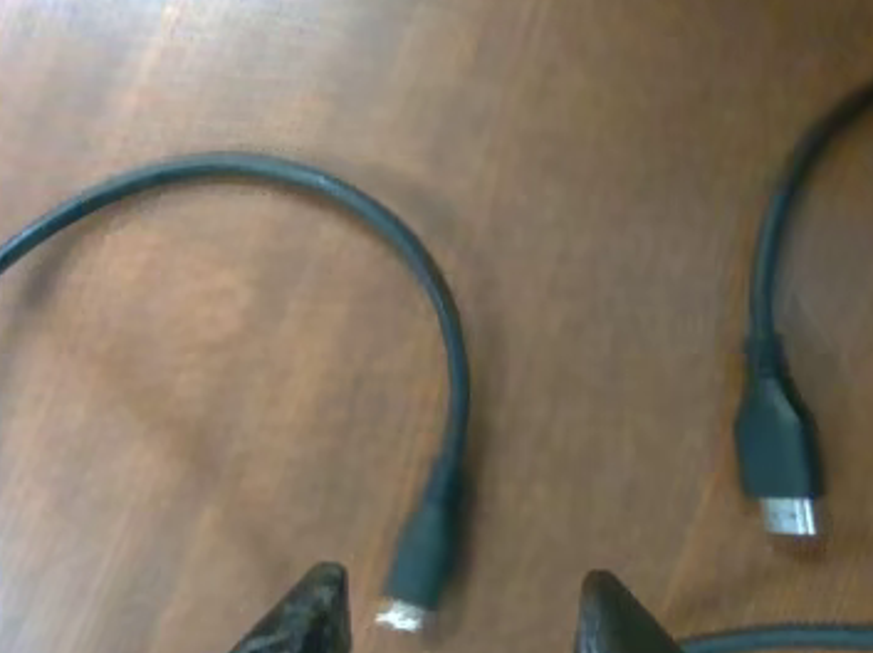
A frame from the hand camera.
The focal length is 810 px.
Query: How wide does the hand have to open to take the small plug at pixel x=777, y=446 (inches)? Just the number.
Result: 0.8
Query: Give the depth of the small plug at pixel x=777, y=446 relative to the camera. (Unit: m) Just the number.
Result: 0.215
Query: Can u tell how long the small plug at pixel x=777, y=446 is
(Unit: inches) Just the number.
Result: 2.1
